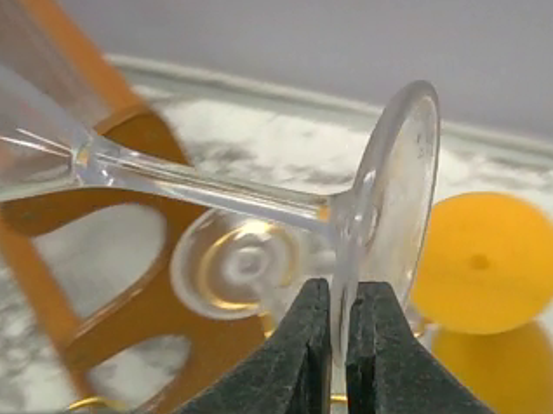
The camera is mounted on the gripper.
Between the point at column 275, row 75 and the point at column 473, row 77, the one more in the foreground is the point at column 473, row 77.
Of the point at column 70, row 7 and the point at column 232, row 20, the one farther from the camera is the point at column 70, row 7.
distance from the point at column 473, row 77 to the point at column 275, row 75 is roughly 26.1 cm
The depth of the point at column 209, row 145 is 83.4 cm.
Seen from the camera, the point at column 185, row 33 lies at a depth of 87.2 cm.
